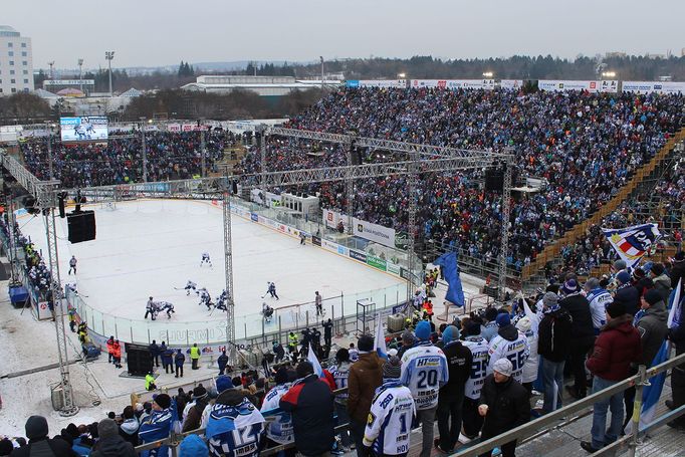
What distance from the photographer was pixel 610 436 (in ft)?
22.0

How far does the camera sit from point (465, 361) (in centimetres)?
721

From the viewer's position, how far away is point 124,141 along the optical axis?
67062 mm

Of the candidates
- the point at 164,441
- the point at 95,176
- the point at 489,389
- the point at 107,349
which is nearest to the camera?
the point at 164,441

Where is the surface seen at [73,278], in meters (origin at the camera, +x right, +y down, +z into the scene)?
(-13.00, 2.43, 31.08)

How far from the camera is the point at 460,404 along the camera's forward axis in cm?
729

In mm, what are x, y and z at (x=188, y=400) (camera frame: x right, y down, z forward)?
(-2832, 3154, 11797)

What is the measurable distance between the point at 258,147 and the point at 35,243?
1180 inches

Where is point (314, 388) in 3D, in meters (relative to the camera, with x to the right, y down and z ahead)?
(-0.27, 1.54, 6.19)

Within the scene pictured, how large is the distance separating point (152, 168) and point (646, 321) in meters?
61.3

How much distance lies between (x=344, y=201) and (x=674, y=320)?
120ft

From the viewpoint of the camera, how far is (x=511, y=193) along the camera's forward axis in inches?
1177

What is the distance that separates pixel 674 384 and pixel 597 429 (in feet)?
3.53

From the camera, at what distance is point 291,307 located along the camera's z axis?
24.2 m

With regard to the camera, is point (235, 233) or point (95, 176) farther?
point (95, 176)

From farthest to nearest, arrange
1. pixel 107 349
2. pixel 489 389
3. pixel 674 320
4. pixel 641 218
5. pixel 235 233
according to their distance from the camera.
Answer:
pixel 235 233 → pixel 641 218 → pixel 107 349 → pixel 674 320 → pixel 489 389

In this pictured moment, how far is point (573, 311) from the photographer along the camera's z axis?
798 cm

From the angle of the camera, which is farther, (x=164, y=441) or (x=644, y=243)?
(x=644, y=243)

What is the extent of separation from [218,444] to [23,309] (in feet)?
81.9

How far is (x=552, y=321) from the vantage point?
7.82 meters

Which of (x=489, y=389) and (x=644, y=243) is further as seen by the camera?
(x=644, y=243)

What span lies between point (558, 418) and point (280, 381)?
12.6 feet

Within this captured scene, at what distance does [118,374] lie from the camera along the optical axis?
69.2ft
